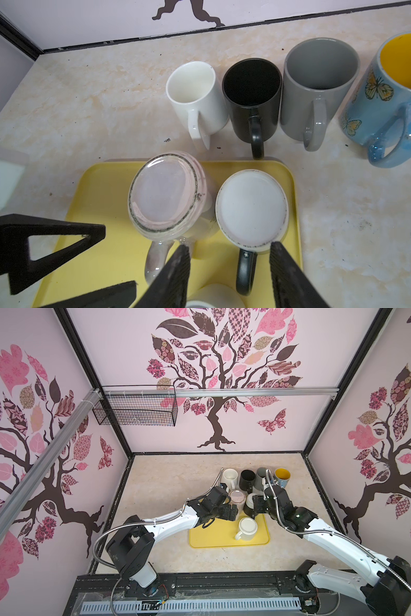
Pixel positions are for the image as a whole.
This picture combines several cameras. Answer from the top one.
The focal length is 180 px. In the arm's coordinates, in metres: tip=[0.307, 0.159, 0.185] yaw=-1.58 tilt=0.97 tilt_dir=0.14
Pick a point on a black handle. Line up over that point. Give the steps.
Black handle: pixel (246, 272)
Where the gripper would land: (244, 251)
Error right in the image ≈ -0.004 m
Error up in the image ≈ -0.018 m
Image right, in the arm's axes = (cos(yaw), sin(yaw)) = (cos(-1.58), sin(-1.58)) = (-0.009, -1.000)
Image up, in the arm's axes = (-sin(yaw), cos(yaw)) = (1.000, -0.009)
Move = error right * image right + error up * image up = -0.004 * (-0.009, -1.000) + (-0.018) * (1.000, -0.009) = (-0.018, 0.004) m
Goal = tip + move = (0.307, 0.159) + (-0.018, 0.004) = (0.289, 0.163) m
Length of the move = sqrt((-0.018)^2 + 0.004^2) = 0.018 m
Lined up to begin with (within 0.02 m)? 0.018 < 0.02, so yes
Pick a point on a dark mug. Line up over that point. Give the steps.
Dark mug: pixel (252, 114)
Where the gripper would land: (244, 251)
Error right in the image ≈ 0.017 m
Error up in the image ≈ 0.148 m
Image right, in the arm's axes = (cos(yaw), sin(yaw)) = (cos(-1.58), sin(-1.58)) = (-0.009, -1.000)
Image up, in the arm's axes = (-sin(yaw), cos(yaw)) = (1.000, -0.009)
Move = error right * image right + error up * image up = 0.017 * (-0.009, -1.000) + 0.148 * (1.000, -0.009) = (0.148, -0.018) m
Goal = tip + move = (0.307, 0.159) + (0.148, -0.018) = (0.455, 0.141) m
Length of the move = sqrt(0.148^2 + (-0.018)^2) = 0.149 m
Lined up to begin with (within 0.02 m)? 0.149 >= 0.02, so no
